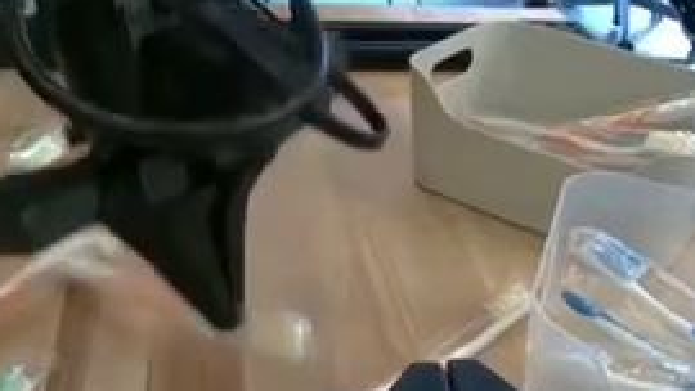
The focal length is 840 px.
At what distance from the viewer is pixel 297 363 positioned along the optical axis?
39.3 centimetres

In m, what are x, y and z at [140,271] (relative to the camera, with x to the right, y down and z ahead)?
(-0.110, 0.041, 0.449)

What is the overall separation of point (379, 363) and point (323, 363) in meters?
0.03

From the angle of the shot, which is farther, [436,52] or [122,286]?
[436,52]

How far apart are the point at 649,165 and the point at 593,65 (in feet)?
0.47

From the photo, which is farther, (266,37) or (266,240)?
(266,240)

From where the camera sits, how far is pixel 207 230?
342 mm

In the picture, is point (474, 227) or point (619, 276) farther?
point (474, 227)

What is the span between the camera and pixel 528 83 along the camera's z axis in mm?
608

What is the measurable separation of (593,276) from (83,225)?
0.787 ft

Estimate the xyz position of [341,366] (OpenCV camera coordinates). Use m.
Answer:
(-0.003, 0.082, 0.395)

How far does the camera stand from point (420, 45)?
74.3 cm

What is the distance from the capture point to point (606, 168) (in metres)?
0.48

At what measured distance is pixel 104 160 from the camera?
1.007 feet

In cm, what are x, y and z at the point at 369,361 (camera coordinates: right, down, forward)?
(1.1, 8.0, 39.8)

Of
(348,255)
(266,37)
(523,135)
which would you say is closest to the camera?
(266,37)

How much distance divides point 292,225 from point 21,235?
0.789 ft

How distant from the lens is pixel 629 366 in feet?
1.22

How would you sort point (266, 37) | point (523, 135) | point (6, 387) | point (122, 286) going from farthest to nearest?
point (523, 135), point (122, 286), point (6, 387), point (266, 37)

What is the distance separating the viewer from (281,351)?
0.40 metres

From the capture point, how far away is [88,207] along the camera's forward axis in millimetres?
287

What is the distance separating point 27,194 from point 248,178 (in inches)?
3.75

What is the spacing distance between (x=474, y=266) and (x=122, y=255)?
0.644 feet
